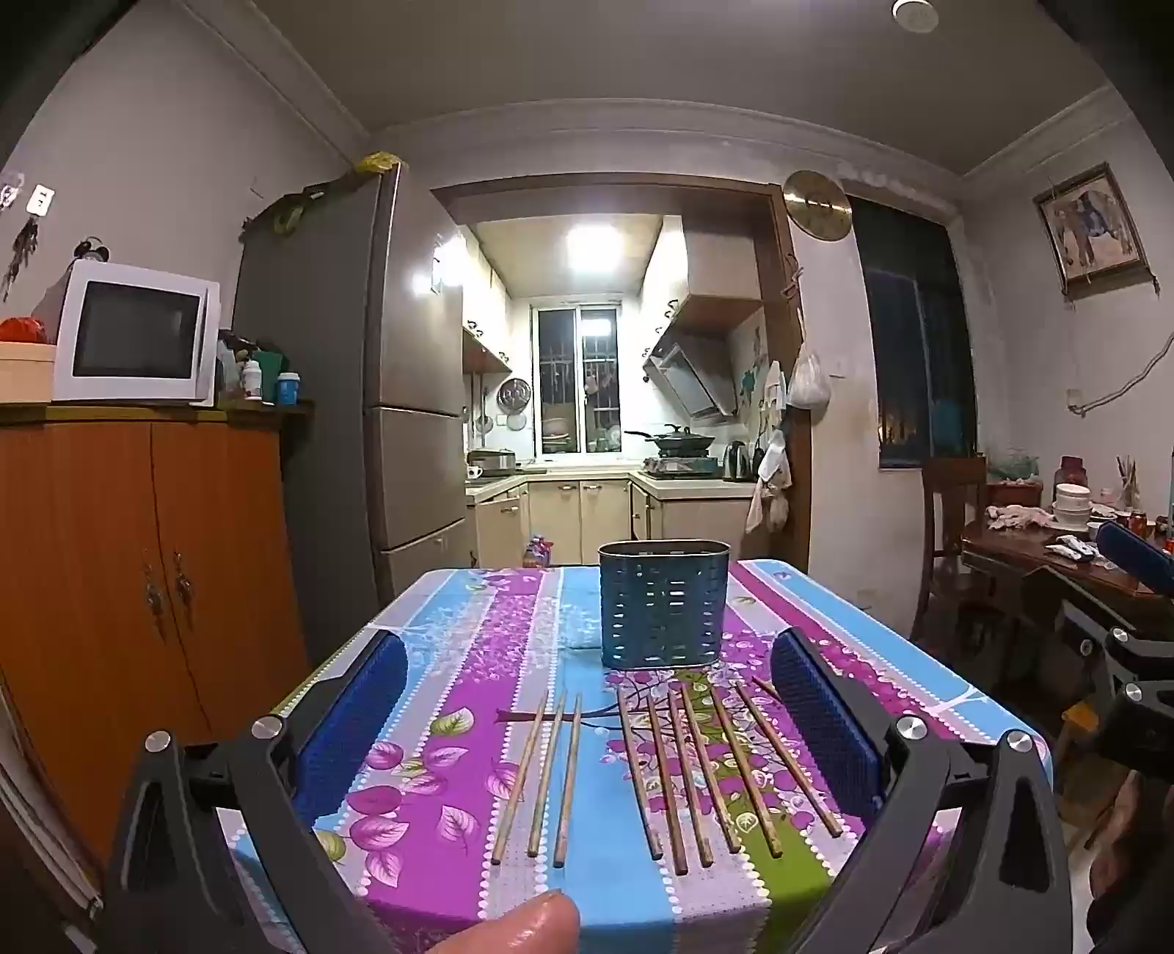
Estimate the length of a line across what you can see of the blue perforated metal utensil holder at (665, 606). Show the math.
Actual size ≈ 14.5 cm
Edges: (600, 606), (725, 604)
Apparent size = √((725 - 600)² + (606 - 604)²) = 125 px
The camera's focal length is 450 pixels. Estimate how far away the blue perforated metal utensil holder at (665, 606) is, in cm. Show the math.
Depth = focal length × actual size / apparent size = 450 × 14.5 / 125 = 52.2 cm
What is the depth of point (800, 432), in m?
1.642
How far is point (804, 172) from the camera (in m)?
1.441
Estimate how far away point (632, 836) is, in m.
0.250
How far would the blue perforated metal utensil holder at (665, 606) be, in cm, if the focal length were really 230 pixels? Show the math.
Depth = focal length × actual size / apparent size = 230 × 14.5 / 125 = 26.7 cm
